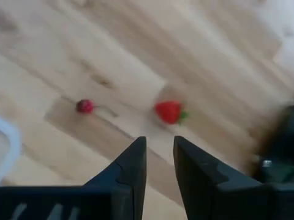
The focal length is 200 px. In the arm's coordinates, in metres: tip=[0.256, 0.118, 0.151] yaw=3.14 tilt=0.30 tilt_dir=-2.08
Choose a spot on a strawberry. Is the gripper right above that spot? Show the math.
Strawberry: pixel (169, 112)
Where the gripper would land: (133, 112)
Offset right in the image ≈ 0.045 m
Offset up in the image ≈ 0.002 m
Image right, in the arm's axes = (cos(yaw), sin(yaw)) = (cos(3.14), sin(3.14)) = (-1.000, 0.002)
Image up, in the arm's axes = (-sin(yaw), cos(yaw)) = (-0.002, -1.000)
Move = offset right * image right + offset up * image up = 0.045 * (-1.000, 0.002) + 0.002 * (-0.002, -1.000) = (-0.045, -0.002) m
Target = tip + move = (0.256, 0.118) + (-0.045, -0.002) = (0.211, 0.116) m
Length of the move = sqrt((-0.045)^2 + (-0.002)^2) = 0.045 m
Lined up (within 0.02 m)? 0.045 >= 0.02, so no
